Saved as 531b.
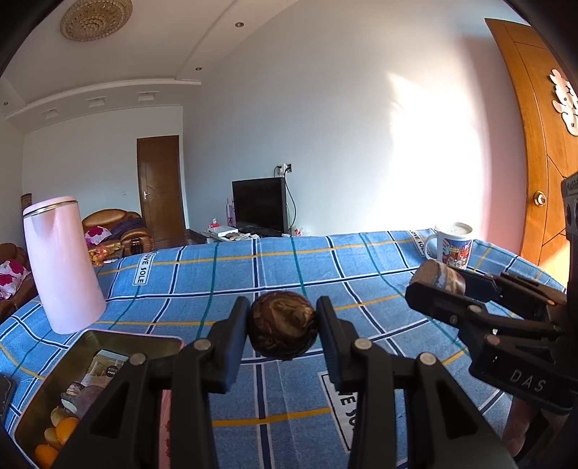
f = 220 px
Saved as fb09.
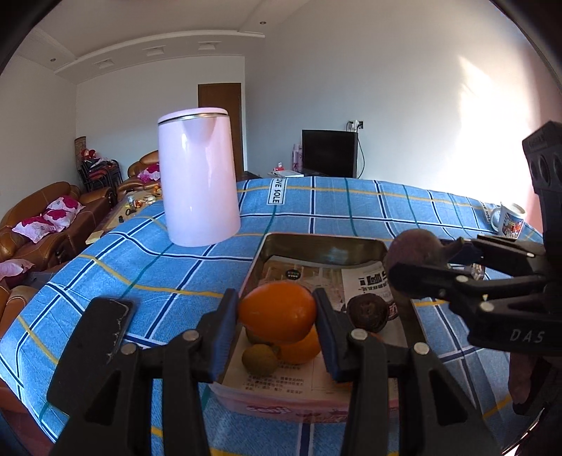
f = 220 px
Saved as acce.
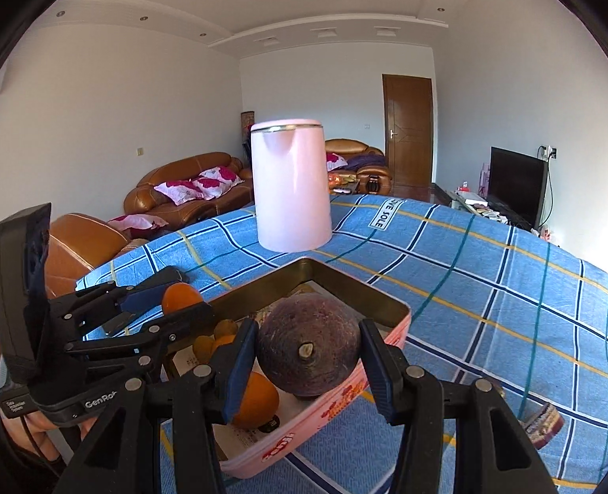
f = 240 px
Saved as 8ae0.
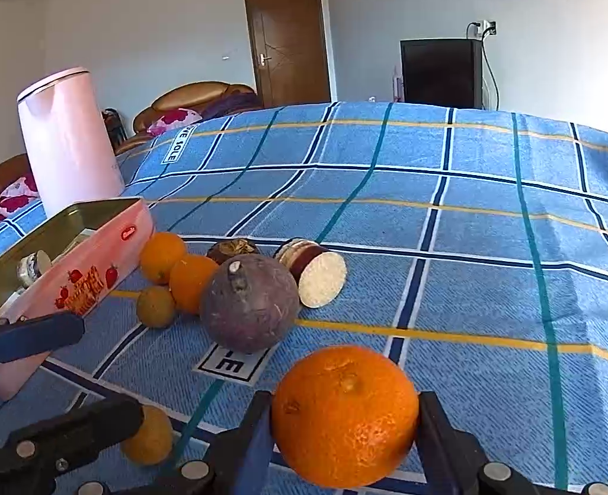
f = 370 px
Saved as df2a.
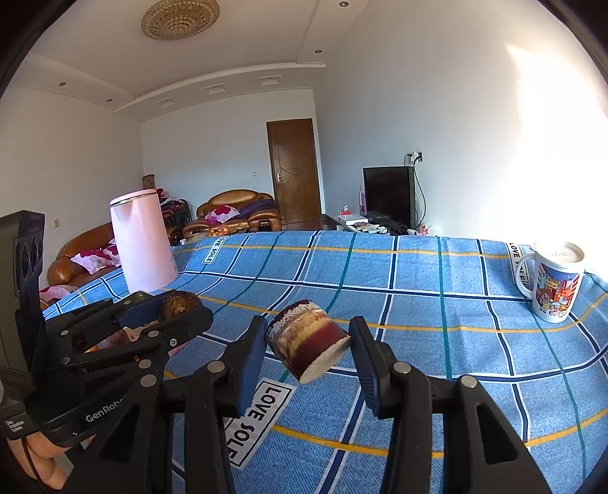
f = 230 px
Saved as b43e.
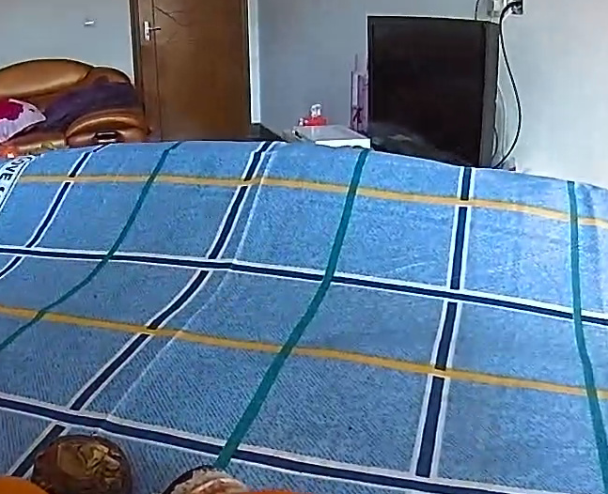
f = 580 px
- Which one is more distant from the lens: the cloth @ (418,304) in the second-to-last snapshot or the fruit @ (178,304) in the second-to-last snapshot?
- the cloth
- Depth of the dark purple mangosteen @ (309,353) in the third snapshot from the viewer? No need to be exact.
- 87 mm
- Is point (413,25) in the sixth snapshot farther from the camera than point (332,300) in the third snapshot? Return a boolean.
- true
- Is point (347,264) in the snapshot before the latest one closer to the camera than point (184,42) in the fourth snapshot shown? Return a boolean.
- true
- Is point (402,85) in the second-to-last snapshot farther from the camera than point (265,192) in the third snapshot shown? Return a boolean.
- true
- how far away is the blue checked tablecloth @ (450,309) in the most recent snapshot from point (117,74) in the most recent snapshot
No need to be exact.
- 3832 mm
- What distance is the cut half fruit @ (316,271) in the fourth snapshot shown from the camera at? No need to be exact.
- 196 mm
